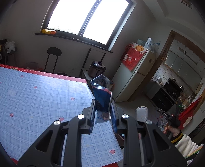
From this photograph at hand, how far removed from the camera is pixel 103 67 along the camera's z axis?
1303mm

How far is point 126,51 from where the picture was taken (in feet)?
5.33

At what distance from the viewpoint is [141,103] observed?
2.38 meters

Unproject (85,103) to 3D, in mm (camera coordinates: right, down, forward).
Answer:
(-106, 133, 482)

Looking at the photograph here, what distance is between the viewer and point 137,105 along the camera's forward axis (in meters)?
2.13

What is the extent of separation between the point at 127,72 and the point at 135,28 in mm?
1103

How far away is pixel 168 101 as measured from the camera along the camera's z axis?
2.14 meters

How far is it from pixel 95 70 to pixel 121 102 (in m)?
1.15

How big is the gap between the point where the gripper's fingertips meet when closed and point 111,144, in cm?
30.5

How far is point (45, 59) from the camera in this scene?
1.07 meters

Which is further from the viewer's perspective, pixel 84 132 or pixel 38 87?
pixel 38 87

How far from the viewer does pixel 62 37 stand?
99.4 cm

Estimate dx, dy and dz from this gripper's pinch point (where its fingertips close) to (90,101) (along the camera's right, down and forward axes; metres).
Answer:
(-0.077, 0.088, 0.368)

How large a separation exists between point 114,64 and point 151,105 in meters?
2.25

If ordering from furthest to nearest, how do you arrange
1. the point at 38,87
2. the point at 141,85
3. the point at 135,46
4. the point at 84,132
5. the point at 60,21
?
the point at 141,85 → the point at 135,46 → the point at 60,21 → the point at 38,87 → the point at 84,132

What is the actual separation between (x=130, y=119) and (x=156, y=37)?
2251 millimetres

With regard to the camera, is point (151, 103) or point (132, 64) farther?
point (151, 103)

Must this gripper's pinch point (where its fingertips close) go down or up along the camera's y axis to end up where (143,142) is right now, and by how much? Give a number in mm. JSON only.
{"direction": "down", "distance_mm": 28}

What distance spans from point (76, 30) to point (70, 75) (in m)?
0.91

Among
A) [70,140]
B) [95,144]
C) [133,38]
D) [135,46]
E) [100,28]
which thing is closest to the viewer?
[70,140]

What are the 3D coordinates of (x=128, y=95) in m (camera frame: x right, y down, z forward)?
(0.627, 0.315, 1.873)

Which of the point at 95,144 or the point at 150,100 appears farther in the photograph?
the point at 150,100

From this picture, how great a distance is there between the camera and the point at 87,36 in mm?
1334

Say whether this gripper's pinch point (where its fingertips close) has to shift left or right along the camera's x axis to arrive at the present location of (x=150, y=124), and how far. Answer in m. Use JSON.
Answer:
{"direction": "right", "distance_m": 0.050}

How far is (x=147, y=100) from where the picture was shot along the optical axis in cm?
274.2

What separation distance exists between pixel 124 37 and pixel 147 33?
87.3cm

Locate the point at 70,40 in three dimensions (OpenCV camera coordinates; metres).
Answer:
(-0.534, -0.693, 1.093)
